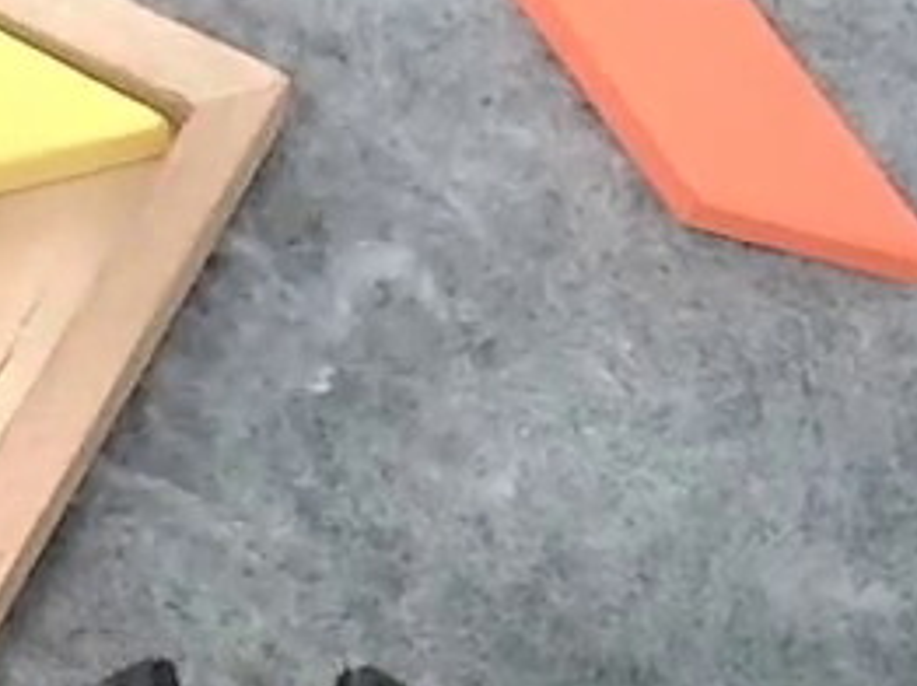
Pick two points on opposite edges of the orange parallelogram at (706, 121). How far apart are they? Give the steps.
Physical span ~ 2.9 cm
Edge pixels: (639, 173), (794, 54)
Span in pixels = sqrt((794 - 639)**2 + (173 - 54)**2) = 195 px
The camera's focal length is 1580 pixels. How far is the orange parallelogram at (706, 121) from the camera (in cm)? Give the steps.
Depth = focal length * physical span / span in pixels = 1580 * 2.9 / 195 = 23.5 cm
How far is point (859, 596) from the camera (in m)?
0.21
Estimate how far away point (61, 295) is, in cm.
21.3
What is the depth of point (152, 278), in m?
0.21
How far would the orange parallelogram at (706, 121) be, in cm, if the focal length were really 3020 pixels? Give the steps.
Depth = focal length * physical span / span in pixels = 3020 * 2.9 / 195 = 44.9 cm
